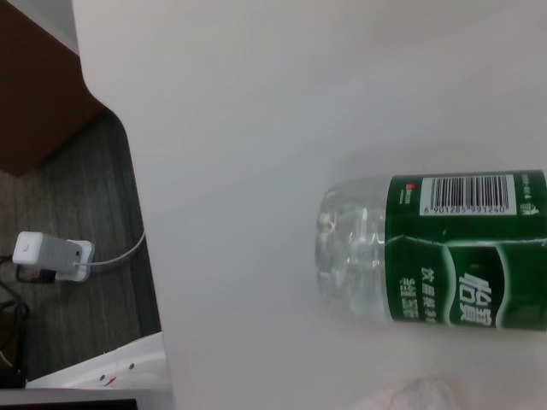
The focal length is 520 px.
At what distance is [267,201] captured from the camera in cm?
27.6

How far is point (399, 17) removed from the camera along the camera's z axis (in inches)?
11.09

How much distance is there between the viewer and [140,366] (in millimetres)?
784

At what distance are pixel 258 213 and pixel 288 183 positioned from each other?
0.02 m

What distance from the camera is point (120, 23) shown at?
35.9 centimetres

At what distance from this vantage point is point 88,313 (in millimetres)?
1014

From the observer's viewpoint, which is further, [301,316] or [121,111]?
[121,111]

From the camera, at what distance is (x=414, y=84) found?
0.27 metres

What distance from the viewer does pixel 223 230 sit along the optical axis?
0.28 meters

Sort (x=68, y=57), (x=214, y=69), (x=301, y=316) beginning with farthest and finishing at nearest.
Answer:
(x=68, y=57)
(x=214, y=69)
(x=301, y=316)

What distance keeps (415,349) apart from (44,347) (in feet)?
3.21

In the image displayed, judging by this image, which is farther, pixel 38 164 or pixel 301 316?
pixel 38 164

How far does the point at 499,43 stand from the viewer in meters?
0.26

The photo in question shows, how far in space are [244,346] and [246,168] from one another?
9.5 cm

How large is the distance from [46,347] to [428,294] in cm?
100.4

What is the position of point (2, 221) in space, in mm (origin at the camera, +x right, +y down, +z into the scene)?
(-619, 34, 1168)

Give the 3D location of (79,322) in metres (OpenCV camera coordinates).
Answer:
(-0.390, 0.226, 1.016)

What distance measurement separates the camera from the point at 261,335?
254mm

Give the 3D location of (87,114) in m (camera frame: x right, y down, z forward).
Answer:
(-0.409, -0.197, 1.113)

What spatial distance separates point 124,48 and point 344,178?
0.610 ft

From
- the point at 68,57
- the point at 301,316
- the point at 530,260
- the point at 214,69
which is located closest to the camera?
the point at 530,260

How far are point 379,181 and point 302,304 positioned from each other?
0.07 meters

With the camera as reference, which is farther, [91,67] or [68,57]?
[68,57]
